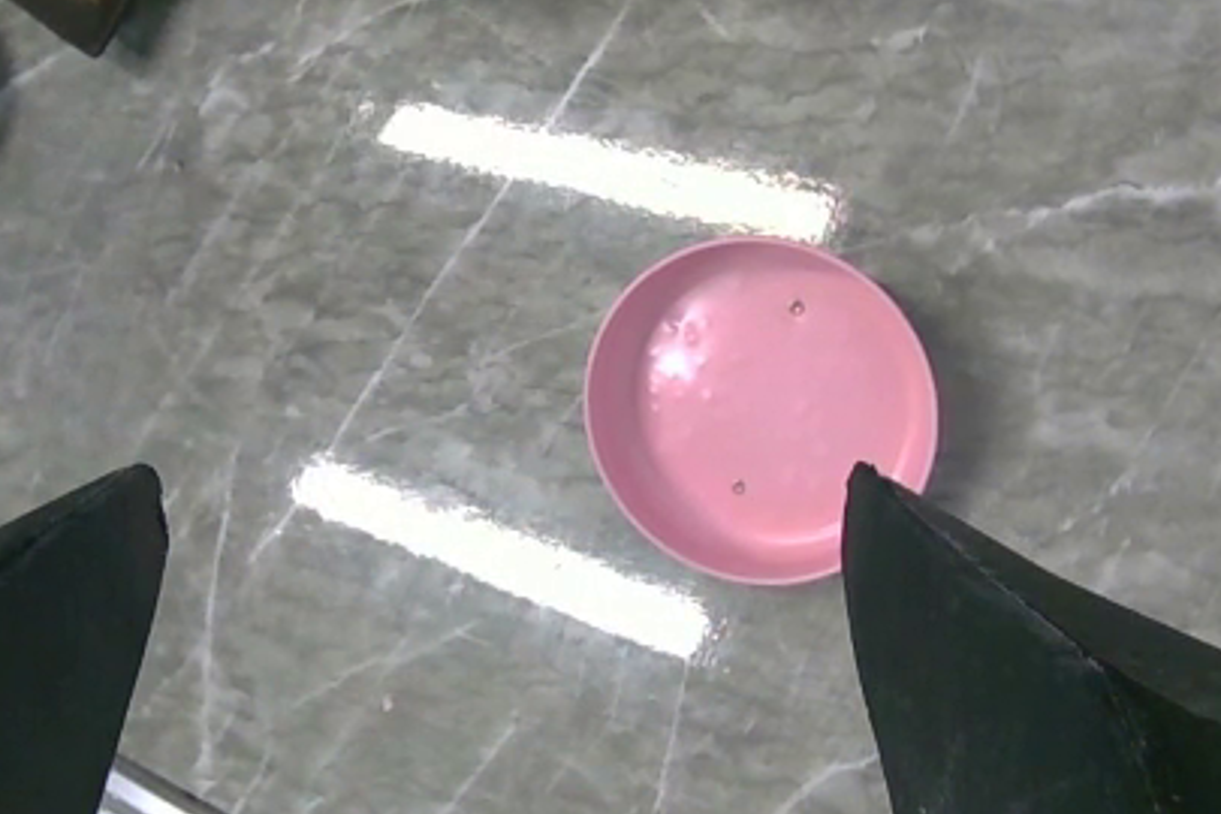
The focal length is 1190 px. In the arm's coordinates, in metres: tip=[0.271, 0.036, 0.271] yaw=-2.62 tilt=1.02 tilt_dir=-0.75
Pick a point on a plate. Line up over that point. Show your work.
Plate: at (752, 369)
Spot straight below the gripper: (882, 460)
Gap right in the image ≈ -0.039 m
Gap up in the image ≈ 0.030 m
Image right, in the arm's axes = (cos(yaw), sin(yaw)) = (cos(-2.62), sin(-2.62)) = (-0.867, -0.498)
Image up, in the arm's axes = (-sin(yaw), cos(yaw)) = (0.498, -0.867)
Move = gap right × image right + gap up × image up = -0.039 × (-0.867, -0.498) + 0.030 × (0.498, -0.867) = (0.049, -0.007) m
Target = tip + move = (0.271, 0.036) + (0.049, -0.007) = (0.320, 0.029) m
Length of the move = √(0.049² + (-0.007)²) = 0.049 m
Lined up before moving (within 0.02 m)? 0.049 ≥ 0.02, so no
